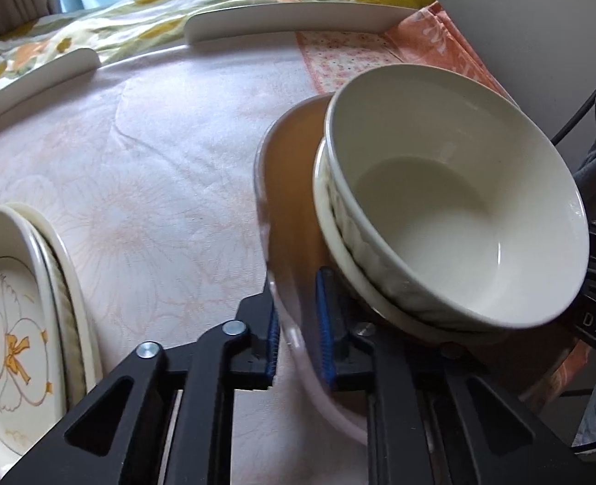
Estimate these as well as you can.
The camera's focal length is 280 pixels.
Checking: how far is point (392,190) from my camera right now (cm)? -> 12.7 centimetres from the camera.
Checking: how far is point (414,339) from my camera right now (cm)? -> 7.6 centimetres from the camera.
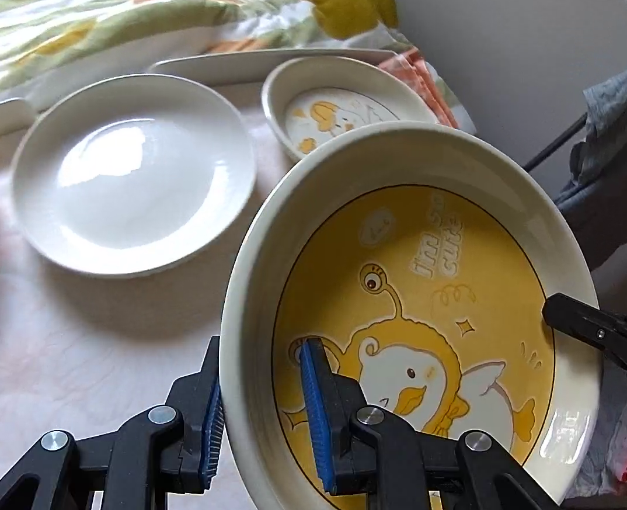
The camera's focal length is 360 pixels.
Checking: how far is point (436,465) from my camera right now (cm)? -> 7.2 centimetres from the camera.
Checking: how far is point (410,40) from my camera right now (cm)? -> 92.2 centimetres from the camera.
